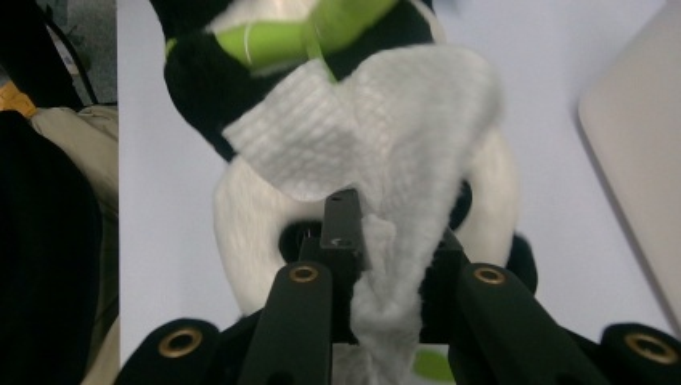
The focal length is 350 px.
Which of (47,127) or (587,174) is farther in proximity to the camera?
(47,127)

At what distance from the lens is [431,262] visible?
0.08 metres

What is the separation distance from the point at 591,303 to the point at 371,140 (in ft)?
0.65

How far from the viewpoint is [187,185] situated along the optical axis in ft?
0.74

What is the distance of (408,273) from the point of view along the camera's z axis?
77 millimetres

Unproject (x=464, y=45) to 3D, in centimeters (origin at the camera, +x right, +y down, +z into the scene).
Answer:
(10.6, -12.5, 29.5)

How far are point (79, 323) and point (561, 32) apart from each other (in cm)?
47.2

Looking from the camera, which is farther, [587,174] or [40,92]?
[40,92]

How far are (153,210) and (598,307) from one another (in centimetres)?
28.0

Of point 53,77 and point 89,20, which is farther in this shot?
point 89,20

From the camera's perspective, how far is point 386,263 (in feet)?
0.27

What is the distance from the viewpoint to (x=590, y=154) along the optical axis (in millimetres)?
258

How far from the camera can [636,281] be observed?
219 mm

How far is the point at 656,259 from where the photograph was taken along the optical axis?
0.21 m

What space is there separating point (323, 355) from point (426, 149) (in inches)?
2.24

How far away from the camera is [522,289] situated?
6.6 cm

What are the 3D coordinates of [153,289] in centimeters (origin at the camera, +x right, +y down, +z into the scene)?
(-10.6, 5.6, 19.8)
